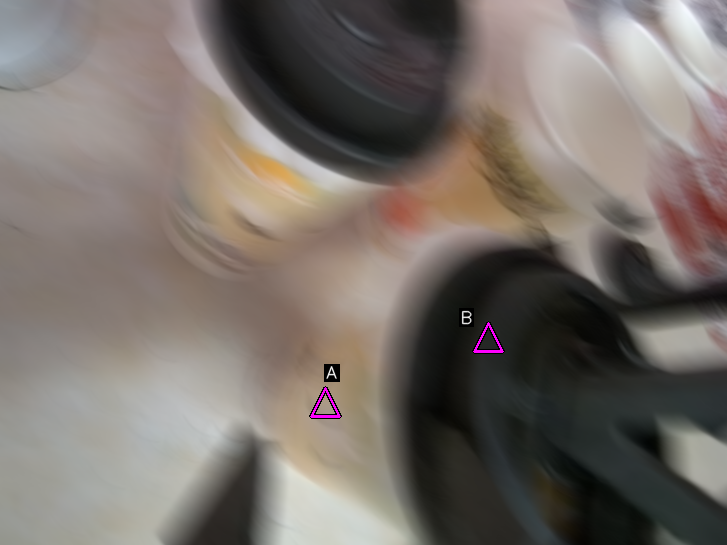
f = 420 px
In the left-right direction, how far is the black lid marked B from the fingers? 0.031 m to the right.
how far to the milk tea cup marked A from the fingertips 0.046 m.
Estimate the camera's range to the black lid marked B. 0.093 m.
